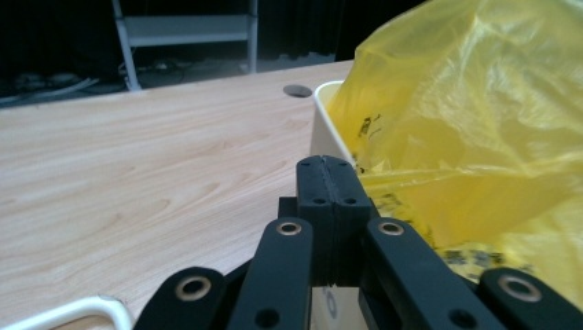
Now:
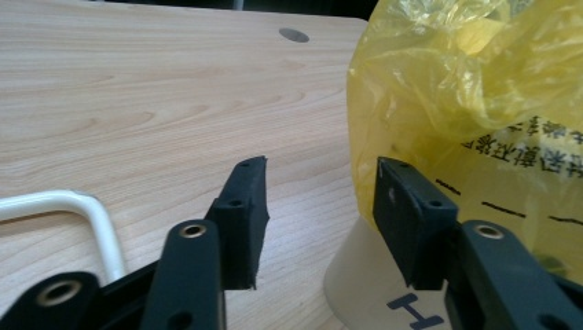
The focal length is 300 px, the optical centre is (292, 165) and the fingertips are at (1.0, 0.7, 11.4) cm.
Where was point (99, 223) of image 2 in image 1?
[121, 327]
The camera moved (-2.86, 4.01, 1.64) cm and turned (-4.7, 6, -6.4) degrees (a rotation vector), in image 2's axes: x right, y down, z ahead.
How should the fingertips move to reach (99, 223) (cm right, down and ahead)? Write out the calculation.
In image 1: (121, 327)
Lens distortion: small
With the camera's turn undone = (121, 327) rotated by (4.7, -6, 6.4) degrees = (68, 285)
Disparity in y = 285 − 223 = 62 px
Pixels from centre = 285 − 165 = 120 px
Depth = (focal length × move down − pixels from centre × move ahead) / disparity = (300 × 4.01 − 120 × 1.64) / 62 = (1203 − 196.8) / 62 = 1006.2 / 62 = 16.2 cm
Right of the camera = (x − centre x) × depth / focal length = (99 − 292) × 16.2 / 300 = -10.4 cm
Down from the camera = (y − centre y) × depth / focal length = (223 − 165) × 16.2 / 300 = 3.1 cm
Offset = (right, down, depth) − fingertips = (-10.4, 3.1, 16.2) − (1.0, 0.7, 11.4) = (-11.4, 2.4, 4.8) cm
Between the fingers? no
